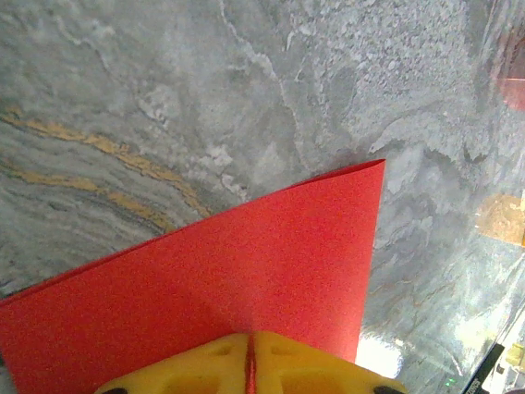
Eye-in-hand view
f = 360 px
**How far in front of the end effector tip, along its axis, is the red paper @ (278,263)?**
~0.6 centimetres

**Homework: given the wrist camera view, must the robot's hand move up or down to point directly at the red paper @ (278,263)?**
up

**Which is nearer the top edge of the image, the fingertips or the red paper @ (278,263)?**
the red paper @ (278,263)

